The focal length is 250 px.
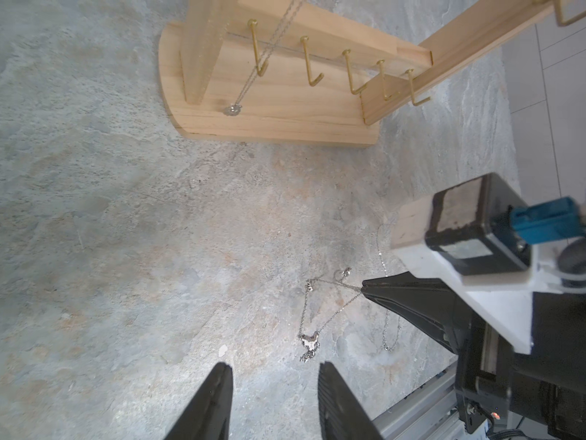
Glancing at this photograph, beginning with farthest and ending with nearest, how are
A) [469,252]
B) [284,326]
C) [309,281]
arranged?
[309,281] > [284,326] > [469,252]

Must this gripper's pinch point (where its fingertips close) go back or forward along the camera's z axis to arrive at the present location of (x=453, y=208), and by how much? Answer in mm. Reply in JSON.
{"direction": "forward", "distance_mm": 27}

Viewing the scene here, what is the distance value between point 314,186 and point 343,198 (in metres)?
0.041

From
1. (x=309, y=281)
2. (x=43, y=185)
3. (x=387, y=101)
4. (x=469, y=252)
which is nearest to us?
(x=469, y=252)

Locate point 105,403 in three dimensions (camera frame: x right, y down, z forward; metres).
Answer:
(-0.126, 0.115, 0.151)

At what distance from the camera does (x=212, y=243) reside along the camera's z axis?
20.2 centimetres

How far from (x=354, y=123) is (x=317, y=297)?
191 mm

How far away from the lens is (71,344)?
0.145m

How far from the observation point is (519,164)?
1.973ft

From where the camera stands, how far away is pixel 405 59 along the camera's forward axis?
221 mm

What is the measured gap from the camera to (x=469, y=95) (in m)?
0.487

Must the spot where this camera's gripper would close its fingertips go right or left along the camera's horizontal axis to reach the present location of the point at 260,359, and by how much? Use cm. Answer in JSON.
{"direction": "left", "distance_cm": 2.3}

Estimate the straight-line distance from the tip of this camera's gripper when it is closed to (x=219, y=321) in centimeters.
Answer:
12.0

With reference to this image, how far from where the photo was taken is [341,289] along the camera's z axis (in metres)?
0.272

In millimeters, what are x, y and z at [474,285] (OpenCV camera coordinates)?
(87, 30, 124)

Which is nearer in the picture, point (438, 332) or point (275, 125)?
point (438, 332)

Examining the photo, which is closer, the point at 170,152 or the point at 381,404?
the point at 170,152

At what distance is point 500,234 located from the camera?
10.8 cm

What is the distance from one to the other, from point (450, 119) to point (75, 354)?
55.4cm

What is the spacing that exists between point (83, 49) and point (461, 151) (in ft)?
1.706

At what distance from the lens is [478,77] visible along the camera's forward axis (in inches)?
20.31

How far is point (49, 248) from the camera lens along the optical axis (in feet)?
0.477

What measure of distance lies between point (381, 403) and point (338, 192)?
23.6 cm

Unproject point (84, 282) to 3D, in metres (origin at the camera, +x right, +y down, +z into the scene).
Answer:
(-0.140, 0.039, 0.153)

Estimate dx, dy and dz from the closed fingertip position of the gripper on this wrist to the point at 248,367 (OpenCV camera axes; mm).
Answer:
(-32, 65, 113)

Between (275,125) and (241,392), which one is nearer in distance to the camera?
(241,392)

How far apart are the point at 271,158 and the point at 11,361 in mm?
227
